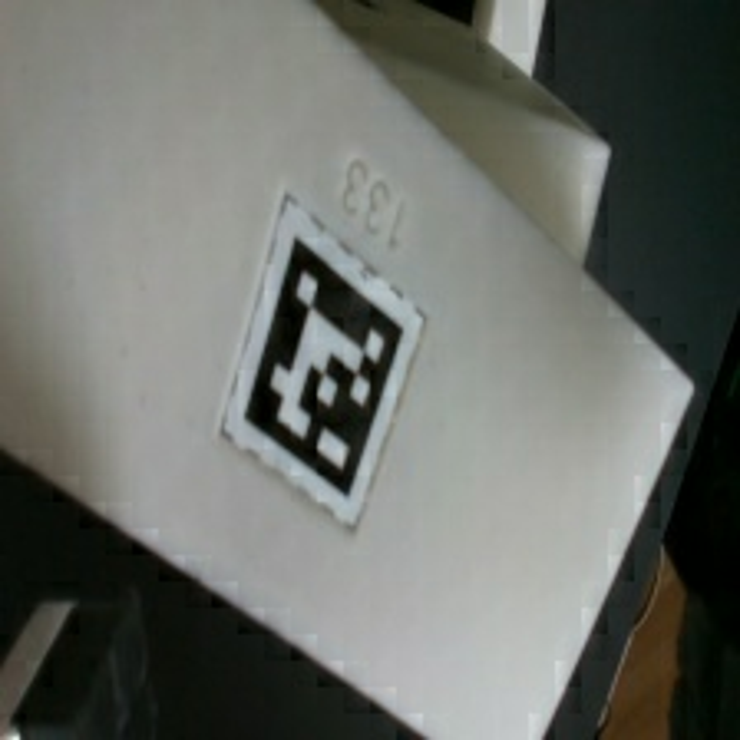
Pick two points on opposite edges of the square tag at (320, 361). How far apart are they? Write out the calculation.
True size ≈ 2.6 cm
Edge pixels: (250, 339), (401, 387)
Size in pixels = √((401 - 250)² + (387 - 339)²) = 158 px
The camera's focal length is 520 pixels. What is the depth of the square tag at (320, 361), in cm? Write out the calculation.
Distance from the camera = focal length · true size / size in pixels = 520 · 2.6 / 158 = 8.6 cm
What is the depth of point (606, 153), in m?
0.116
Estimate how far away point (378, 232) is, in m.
0.084
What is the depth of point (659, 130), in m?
0.261
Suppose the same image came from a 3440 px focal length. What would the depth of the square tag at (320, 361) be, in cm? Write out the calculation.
Distance from the camera = focal length · true size / size in pixels = 3440 · 2.6 / 158 = 56.6 cm
